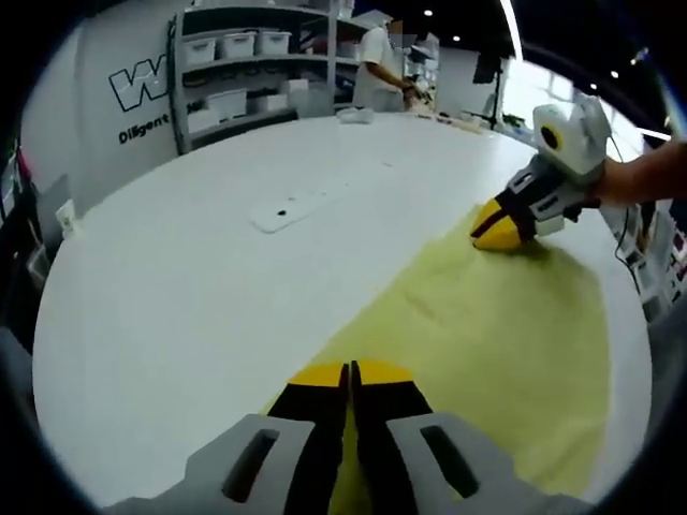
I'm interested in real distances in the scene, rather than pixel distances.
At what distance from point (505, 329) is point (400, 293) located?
8.4 centimetres

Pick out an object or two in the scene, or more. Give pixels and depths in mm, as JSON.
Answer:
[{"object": "pale yellow garment", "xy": [506, 334], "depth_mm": 125}, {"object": "person", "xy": [379, 67], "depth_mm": 995}, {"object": "white power strip", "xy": [291, 210], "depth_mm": 251}, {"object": "white table", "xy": [193, 300], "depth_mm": 152}]

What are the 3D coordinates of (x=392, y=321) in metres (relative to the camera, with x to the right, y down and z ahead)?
(0.028, 0.041, 0.138)

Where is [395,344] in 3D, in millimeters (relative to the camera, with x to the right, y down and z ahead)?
(28, 52, 124)

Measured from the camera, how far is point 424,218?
0.25 metres

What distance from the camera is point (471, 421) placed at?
0.09m

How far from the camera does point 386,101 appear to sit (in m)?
1.21

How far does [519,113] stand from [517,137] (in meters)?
2.52

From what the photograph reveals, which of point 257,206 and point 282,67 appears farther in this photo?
point 282,67

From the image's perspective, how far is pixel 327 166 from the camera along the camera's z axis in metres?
0.36

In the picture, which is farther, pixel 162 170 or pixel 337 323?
pixel 162 170

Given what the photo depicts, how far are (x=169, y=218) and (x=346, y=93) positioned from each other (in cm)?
326.1

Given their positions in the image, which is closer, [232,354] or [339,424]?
[339,424]

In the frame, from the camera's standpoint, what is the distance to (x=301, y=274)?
180 millimetres

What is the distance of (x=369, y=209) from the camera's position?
0.26 meters

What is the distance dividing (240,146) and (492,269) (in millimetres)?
616

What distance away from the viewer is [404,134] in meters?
0.62

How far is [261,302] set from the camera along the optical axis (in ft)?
0.52
